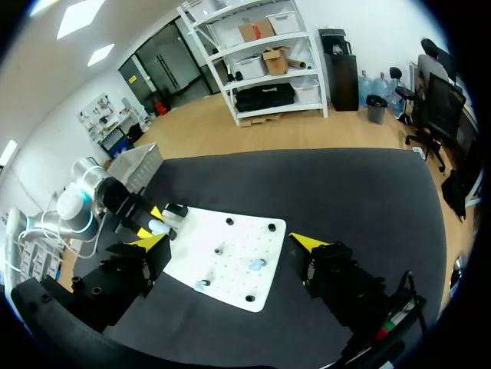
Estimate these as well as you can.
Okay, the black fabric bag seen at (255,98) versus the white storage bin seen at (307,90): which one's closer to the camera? The white storage bin.
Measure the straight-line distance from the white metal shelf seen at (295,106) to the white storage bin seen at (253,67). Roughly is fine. 65 cm.
